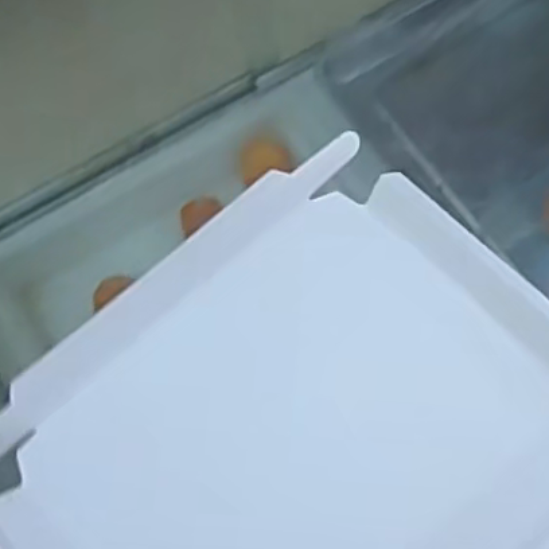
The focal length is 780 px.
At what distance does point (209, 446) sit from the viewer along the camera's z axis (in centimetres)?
48.1

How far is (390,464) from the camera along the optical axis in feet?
1.51

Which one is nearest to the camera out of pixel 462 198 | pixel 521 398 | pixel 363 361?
pixel 521 398

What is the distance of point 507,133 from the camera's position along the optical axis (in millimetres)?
959

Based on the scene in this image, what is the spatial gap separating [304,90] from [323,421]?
1.853ft

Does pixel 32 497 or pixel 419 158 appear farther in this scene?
pixel 419 158

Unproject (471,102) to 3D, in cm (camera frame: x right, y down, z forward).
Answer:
(24.8, -21.4, 98.4)

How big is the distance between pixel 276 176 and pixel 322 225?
41 mm

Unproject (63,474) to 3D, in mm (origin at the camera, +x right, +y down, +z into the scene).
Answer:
(-123, 119, 474)

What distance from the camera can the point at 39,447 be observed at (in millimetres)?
482

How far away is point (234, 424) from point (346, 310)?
0.327 feet

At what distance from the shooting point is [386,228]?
1.640 feet

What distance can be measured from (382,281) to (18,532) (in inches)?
10.19

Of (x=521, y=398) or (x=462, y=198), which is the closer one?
(x=521, y=398)

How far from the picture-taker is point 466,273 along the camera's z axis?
0.47 metres

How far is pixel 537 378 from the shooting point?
1.412ft

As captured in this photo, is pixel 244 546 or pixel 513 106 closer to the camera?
pixel 244 546

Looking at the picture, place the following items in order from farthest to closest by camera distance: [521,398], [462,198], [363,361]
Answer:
[462,198]
[363,361]
[521,398]

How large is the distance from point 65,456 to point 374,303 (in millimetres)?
208

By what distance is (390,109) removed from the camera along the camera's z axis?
971 millimetres

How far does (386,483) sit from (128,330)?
0.18m

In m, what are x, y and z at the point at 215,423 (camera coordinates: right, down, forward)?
(-0.035, 0.092, 0.484)

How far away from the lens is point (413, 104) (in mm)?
978
